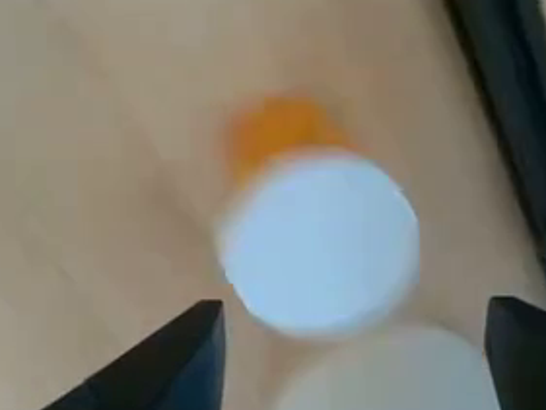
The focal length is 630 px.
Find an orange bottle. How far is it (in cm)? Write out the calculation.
Pixel: (315, 230)
Opposite edges: (235, 291), (370, 160)
Span in pixels = √((370 - 235)² + (291 - 160)²) = 188 px
Actual span ≈ 4.3 cm
Distance from the camera = focal length × actual span / span in pixels = 630 × 4.3 / 188 = 14.4 cm
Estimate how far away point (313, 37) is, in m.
0.189
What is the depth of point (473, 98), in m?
0.205
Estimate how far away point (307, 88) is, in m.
0.196
